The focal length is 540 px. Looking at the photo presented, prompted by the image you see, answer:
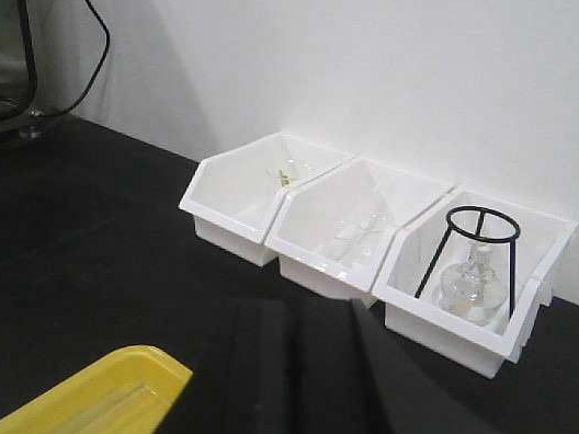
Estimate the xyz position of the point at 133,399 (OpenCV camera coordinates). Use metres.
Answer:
(-0.153, 0.179, 0.542)

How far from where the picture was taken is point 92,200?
0.92m

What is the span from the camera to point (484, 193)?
2.481 ft

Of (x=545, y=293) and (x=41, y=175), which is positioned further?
(x=41, y=175)

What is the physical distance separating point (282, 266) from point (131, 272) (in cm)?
20.5

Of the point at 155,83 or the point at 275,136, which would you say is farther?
the point at 155,83

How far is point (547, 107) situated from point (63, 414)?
0.63 meters

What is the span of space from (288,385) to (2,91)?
1170mm

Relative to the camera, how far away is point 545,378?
1.980ft

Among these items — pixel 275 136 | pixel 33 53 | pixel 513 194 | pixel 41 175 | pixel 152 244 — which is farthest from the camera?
pixel 33 53

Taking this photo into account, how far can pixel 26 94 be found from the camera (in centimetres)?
110.0

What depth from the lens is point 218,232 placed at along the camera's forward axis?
78.5 centimetres

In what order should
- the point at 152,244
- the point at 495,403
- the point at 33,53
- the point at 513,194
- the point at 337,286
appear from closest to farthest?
the point at 495,403
the point at 337,286
the point at 513,194
the point at 152,244
the point at 33,53

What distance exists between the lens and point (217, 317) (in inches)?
26.08

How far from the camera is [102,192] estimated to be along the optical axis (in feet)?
3.10

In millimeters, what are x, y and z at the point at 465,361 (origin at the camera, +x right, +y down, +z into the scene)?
(194, 158, 605)

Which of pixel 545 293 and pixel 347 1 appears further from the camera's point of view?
pixel 347 1

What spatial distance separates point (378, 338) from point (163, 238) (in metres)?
0.75

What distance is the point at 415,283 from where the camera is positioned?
2.202 feet

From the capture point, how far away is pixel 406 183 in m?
0.81

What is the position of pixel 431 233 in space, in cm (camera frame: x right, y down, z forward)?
(17.7, 2.1, 67.6)

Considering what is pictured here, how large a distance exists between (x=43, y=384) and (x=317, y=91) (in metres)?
0.56

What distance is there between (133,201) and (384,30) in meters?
0.49
